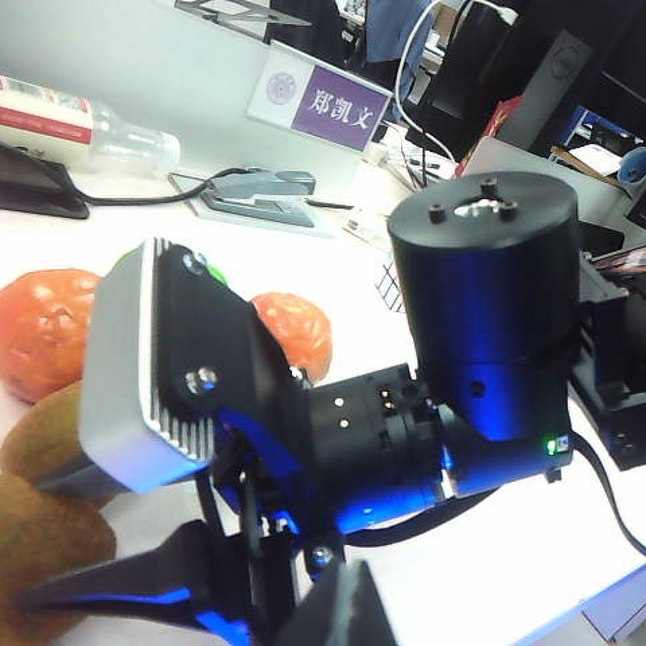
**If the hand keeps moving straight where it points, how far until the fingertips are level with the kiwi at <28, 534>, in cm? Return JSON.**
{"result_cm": 8.6}

